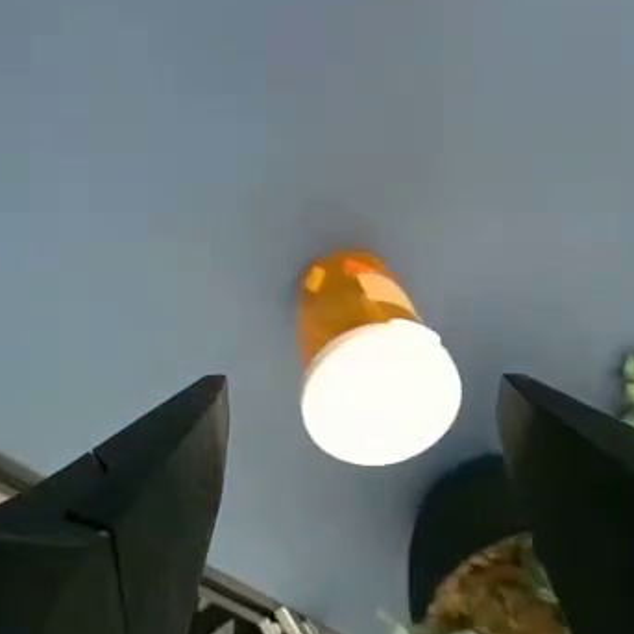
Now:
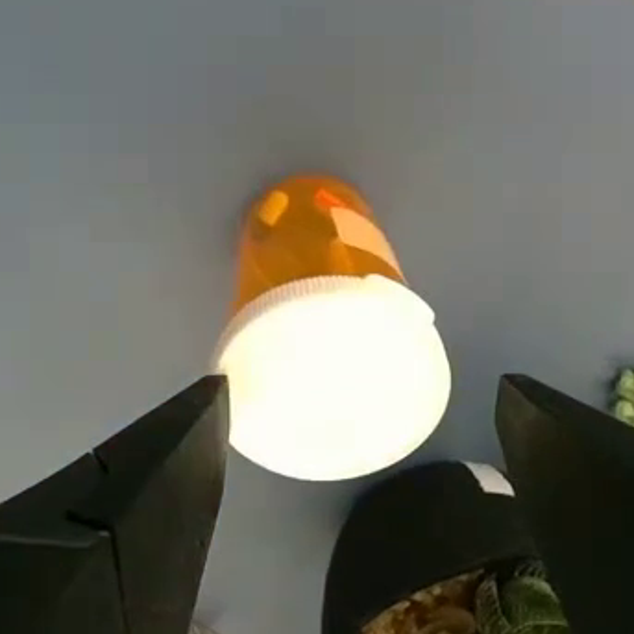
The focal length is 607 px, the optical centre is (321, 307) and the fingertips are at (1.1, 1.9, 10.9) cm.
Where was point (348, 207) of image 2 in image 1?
[370, 271]
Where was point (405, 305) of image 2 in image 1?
[421, 339]
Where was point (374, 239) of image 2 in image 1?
[392, 291]
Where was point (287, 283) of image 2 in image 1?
[337, 336]
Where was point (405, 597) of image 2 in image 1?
[464, 561]
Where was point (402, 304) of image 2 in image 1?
[418, 338]
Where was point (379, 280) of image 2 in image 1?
[400, 322]
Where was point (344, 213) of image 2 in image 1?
[367, 276]
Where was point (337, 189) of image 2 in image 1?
[360, 256]
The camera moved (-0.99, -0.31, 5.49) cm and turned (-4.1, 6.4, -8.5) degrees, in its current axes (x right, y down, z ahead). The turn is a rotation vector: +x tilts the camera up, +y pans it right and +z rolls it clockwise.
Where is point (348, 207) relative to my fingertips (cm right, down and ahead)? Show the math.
Same point in image 1: (370, 271)
Lens distortion: small
Corrected for the turn = (370, 271) rotated by (4.1, -6.4, 8.5) degrees = (310, 230)
Disparity in x = 310 − 348 = -38 px
Pixels from centre = 310 − 321 = -11 px
Depth = (focal length × move right − pixels from centre × move ahead) / disparity = (607 × (-0.99) − (-11) × 5.49) / (-38) = (-600.93 − (-60.39)) / (-38) = -540.54 / (-38) = 14.2 cm
Right of the camera = (x − centre x) × depth / focal length = (348 − 321) × 14.2 / 607 = 0.6 cm
Down from the camera = (y − centre y) × depth / focal length = (207 − 307) × 14.2 / 607 = -2.3 cm
Offset = (right, down, depth) − fingertips = (0.6, -2.3, 14.2) − (1.1, 1.9, 10.9) = (-0.5, -4.2, 3.3) cm
Would closing now pinch that exact spot? no
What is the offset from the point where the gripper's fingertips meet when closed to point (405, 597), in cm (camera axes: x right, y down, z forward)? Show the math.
Same point in image 1: (464, 561)
Lens distortion: small
Corrected for the turn = (464, 561) rotated by (4.1, -6.4, 8.5) degrees = (357, 520)
Disparity in y = 520 − 597 = -77 px
Pixels from centre = 520 − 307 = 213 px
Depth = (focal length × move down − pixels from centre × move ahead) / disparity = (607 × (-0.31) − 213 × 5.49) / (-77) = (-188.17 − 1169.37) / (-77) = -1357.54 / (-77) = 17.6 cm
Right of the camera = (x − centre x) × depth / focal length = (405 − 321) × 17.6 / 607 = 2.4 cm
Down from the camera = (y − centre y) × depth / focal length = (597 − 307) × 17.6 / 607 = 8.4 cm
Offset = (right, down, depth) − fingertips = (2.4, 8.4, 17.6) − (1.1, 1.9, 10.9) = (1.3, 6.5, 6.7) cm
Would closing now pinch that exact spot? no
